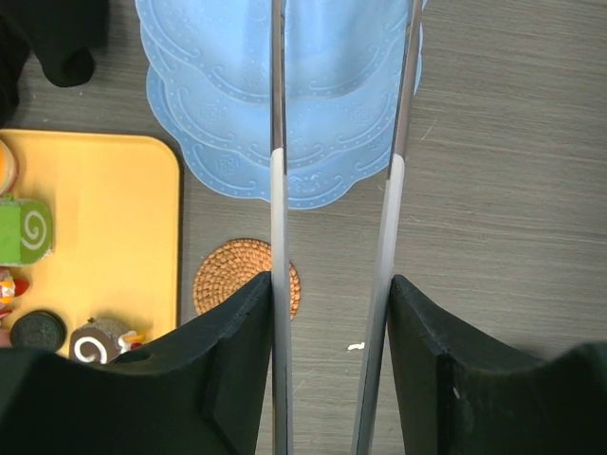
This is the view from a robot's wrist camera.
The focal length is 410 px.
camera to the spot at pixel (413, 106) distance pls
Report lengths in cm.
42.2 cm

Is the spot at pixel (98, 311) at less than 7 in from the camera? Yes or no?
no

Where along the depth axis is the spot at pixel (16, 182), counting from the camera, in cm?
41.6 cm

